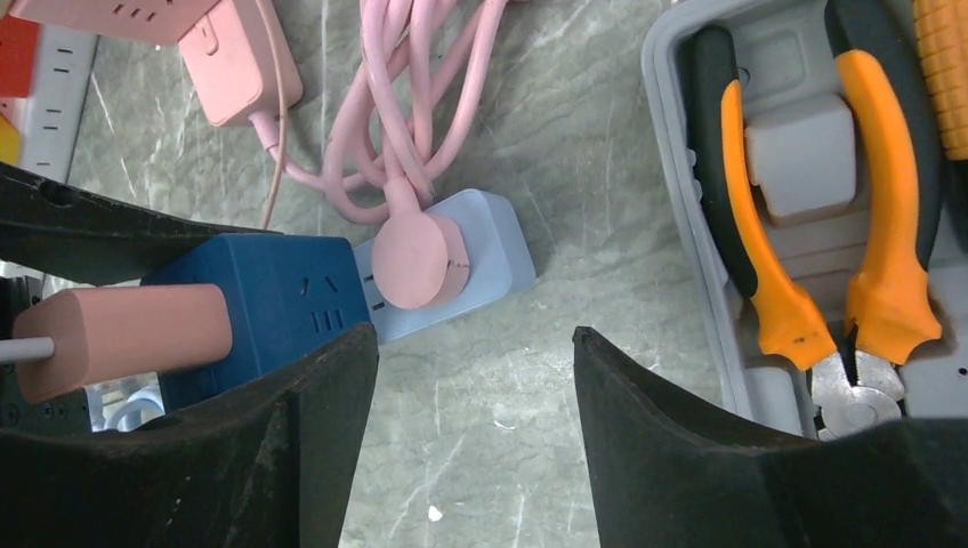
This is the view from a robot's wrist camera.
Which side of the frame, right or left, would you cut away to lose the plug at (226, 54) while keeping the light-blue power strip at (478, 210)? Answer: left
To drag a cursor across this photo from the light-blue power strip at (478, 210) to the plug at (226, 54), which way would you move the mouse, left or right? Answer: left
